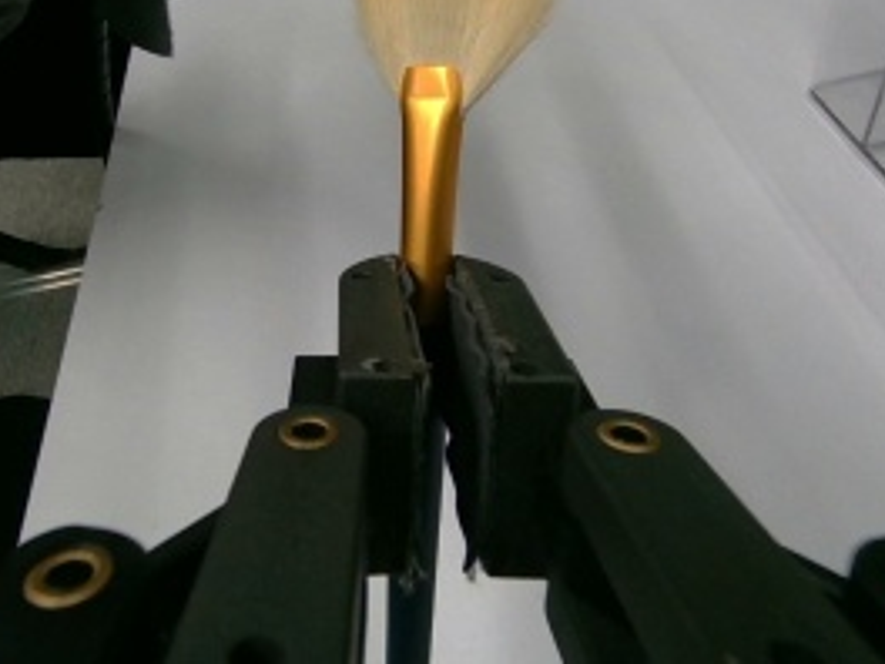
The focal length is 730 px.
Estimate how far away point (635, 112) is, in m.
0.303
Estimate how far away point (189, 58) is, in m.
0.421
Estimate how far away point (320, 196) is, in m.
0.311
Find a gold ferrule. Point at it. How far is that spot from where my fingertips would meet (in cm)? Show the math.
Where the fingertips would meet: at (409, 305), depth: about 11.2 cm
Gold ferrule: at (434, 119), depth: about 8.4 cm
Forward = object depth - fingertip depth = 8.4 - 11.2 = -2.8 cm
Right of the fingertips: about 0.1 cm
Down from the fingertips: about -2.3 cm
Total distance = sqrt(forward^2 + right^2 + down^2) = sqrt((-2.8)^2 + 0.1^2 + (-2.3)^2) = 3.6 cm
